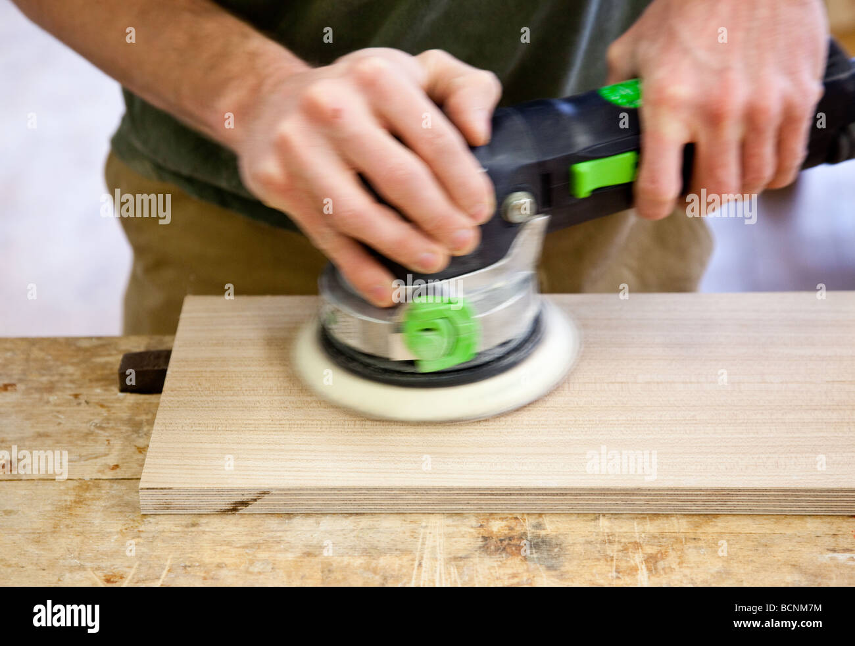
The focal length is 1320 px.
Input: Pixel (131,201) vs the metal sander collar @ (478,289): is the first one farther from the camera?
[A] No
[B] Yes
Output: B
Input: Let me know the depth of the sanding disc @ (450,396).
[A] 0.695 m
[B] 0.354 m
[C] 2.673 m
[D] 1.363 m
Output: A
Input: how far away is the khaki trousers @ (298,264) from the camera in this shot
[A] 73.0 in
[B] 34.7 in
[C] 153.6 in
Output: B
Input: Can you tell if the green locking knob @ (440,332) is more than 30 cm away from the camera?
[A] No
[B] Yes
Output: B
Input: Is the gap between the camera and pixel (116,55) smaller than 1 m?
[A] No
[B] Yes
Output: B
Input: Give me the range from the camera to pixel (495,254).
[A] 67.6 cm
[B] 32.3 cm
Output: A
